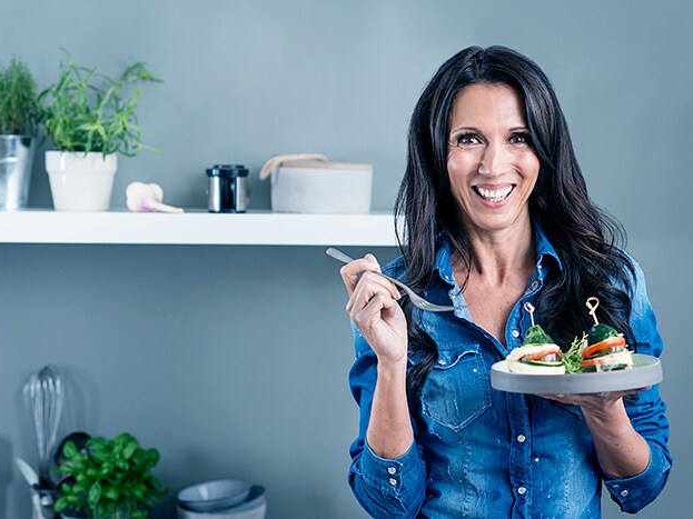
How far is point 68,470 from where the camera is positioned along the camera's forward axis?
1.70m

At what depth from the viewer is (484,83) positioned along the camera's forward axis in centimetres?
111

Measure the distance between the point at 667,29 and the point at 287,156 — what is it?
79 cm

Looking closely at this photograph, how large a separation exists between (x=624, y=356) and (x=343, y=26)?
104 cm

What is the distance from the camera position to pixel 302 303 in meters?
1.84

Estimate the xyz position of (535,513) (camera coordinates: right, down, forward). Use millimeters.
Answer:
(225, 303, 1098)

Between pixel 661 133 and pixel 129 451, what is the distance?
1.20 meters

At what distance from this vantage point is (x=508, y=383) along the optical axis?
3.13 ft

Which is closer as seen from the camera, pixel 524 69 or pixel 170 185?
pixel 524 69

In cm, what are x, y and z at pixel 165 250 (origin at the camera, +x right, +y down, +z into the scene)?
(-36, -2, 182)

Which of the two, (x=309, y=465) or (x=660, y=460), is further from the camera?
(x=309, y=465)

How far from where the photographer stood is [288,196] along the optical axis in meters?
1.68

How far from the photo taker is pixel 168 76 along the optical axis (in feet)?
5.84

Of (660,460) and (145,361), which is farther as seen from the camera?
(145,361)

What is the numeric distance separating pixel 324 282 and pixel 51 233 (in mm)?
532

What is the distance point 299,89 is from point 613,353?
101cm

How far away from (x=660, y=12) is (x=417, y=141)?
2.98 ft

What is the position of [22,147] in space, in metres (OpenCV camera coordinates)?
(-0.58, -0.20, 1.67)

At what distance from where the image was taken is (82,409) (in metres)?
1.84

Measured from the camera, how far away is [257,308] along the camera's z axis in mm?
1837

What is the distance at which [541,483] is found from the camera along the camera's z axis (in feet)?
3.60
